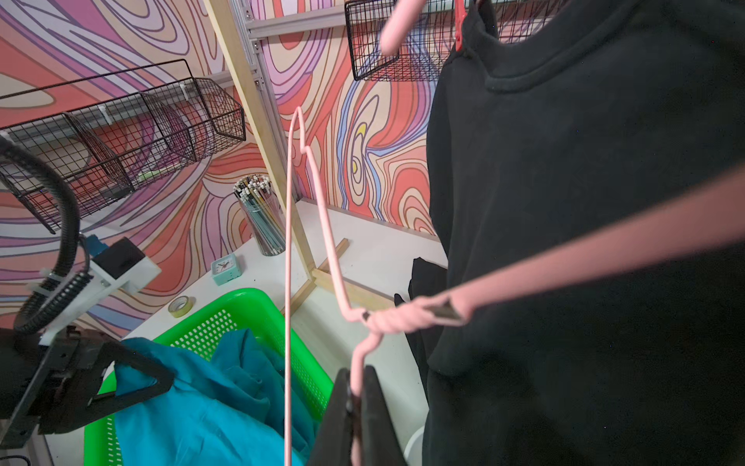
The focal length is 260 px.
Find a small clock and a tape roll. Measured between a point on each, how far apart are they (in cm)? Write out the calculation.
Small clock: at (226, 270), depth ≈ 63.8 cm
Tape roll: at (179, 306), depth ≈ 59.5 cm
Offset in the image plane ≈ 11.0 cm
Depth offset = 63.8 - 59.5 = 4.3 cm
Straight-line distance = sqrt(offset in the image plane^2 + depth offset^2) = sqrt(11.0^2 + 4.3^2) = 11.8 cm
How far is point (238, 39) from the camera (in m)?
0.33
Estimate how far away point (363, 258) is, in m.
0.65
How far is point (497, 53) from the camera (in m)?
0.17
